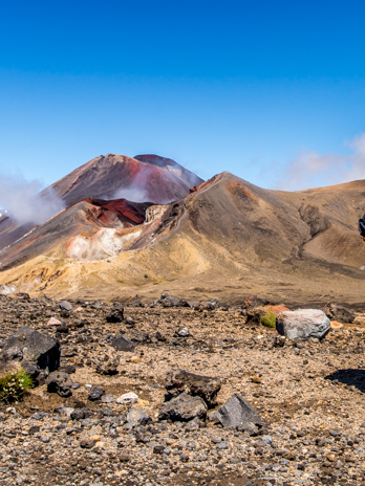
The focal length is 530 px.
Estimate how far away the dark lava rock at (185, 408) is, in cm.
395.9
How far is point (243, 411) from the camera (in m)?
3.898
